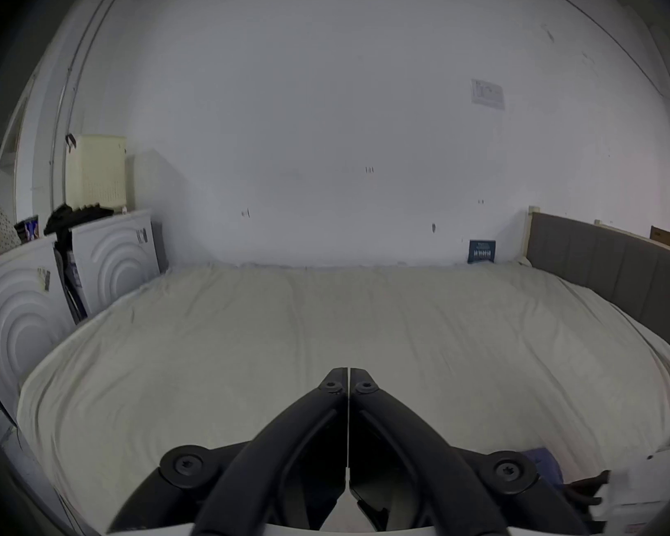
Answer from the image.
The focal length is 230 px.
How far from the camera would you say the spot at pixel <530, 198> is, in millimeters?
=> 1014
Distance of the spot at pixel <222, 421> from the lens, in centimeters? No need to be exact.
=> 31
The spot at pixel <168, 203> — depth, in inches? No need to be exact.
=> 46
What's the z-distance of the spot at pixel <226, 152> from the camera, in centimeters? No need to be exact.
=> 106
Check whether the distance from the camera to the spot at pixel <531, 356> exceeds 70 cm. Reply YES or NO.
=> NO.
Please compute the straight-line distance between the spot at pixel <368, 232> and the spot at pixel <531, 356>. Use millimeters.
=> 901
